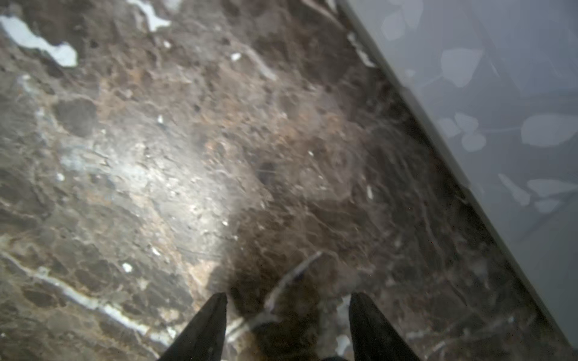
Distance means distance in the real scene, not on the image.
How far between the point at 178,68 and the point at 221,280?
95 mm

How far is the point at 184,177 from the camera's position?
9.5 centimetres

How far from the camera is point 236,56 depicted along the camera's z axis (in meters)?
0.087

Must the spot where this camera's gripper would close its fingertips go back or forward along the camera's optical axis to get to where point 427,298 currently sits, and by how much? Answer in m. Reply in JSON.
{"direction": "forward", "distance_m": 0.020}

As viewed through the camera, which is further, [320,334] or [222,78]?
[320,334]

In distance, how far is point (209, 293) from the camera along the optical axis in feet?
0.346

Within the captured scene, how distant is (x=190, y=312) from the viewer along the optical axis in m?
0.107

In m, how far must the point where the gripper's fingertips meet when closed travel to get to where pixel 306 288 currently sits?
0.017

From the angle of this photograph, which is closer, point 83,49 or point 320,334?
point 83,49

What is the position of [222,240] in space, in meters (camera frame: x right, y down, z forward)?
(-0.032, 0.026, 0.101)

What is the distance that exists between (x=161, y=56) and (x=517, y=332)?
239mm

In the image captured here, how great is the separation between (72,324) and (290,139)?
14.1cm

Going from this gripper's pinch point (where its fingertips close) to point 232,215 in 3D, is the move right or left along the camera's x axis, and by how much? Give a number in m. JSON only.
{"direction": "left", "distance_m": 0.027}

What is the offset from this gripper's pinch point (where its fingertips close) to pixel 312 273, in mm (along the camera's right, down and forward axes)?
(14, -7, 13)

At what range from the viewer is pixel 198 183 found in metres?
0.096

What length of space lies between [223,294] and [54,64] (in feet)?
0.373

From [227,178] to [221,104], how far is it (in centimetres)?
3.1

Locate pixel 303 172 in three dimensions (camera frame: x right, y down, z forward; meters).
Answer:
(0.008, -0.006, 0.098)

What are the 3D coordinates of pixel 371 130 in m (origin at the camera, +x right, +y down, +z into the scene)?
(0.040, -0.025, 0.097)

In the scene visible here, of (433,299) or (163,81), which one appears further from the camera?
(433,299)

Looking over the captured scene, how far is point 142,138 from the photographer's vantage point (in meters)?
0.091

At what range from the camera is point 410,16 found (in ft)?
0.290

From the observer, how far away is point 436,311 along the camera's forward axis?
0.384 feet

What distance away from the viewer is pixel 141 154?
0.092 m

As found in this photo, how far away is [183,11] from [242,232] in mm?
92
